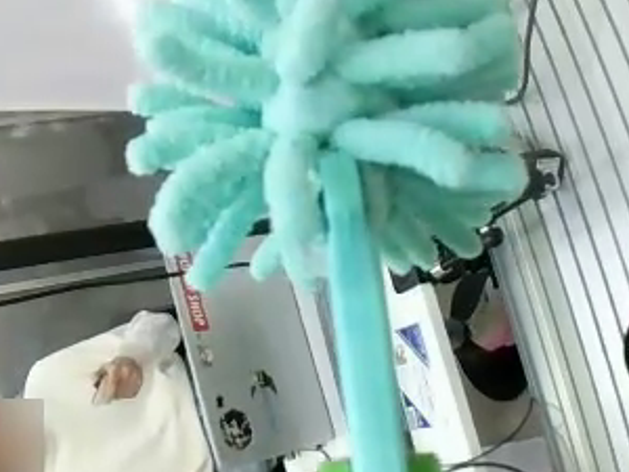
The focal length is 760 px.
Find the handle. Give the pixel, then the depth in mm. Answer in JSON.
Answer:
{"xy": [363, 389], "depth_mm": 126}

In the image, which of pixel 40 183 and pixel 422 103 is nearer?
pixel 422 103

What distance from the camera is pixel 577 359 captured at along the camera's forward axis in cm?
73.9

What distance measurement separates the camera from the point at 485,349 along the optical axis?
864mm

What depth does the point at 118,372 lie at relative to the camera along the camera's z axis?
155.3 cm

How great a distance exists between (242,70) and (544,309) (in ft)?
2.28

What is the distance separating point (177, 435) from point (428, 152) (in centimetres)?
159.3

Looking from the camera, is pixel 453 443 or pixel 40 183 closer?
pixel 453 443

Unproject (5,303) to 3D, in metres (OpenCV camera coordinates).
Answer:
(-0.989, 0.204, 2.273)

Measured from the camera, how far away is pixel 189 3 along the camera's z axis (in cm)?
15.3

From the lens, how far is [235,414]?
96.4cm

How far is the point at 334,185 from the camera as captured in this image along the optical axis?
140 mm

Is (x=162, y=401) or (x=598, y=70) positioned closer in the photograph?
(x=598, y=70)

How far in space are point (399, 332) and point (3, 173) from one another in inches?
79.34

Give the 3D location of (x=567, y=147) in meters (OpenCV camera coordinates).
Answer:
(0.250, -0.090, 0.721)

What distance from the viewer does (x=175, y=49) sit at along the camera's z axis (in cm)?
14.8

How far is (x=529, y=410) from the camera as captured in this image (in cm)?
80.5

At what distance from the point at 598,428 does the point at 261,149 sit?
682mm
